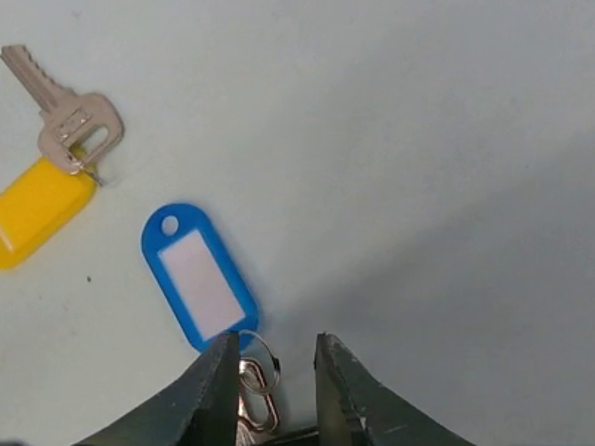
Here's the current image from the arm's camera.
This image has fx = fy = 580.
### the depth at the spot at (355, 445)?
Around 0.077 m

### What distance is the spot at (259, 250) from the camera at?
Around 0.166 m

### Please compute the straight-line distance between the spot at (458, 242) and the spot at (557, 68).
Around 0.053 m

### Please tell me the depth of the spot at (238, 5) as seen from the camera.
Around 0.180 m

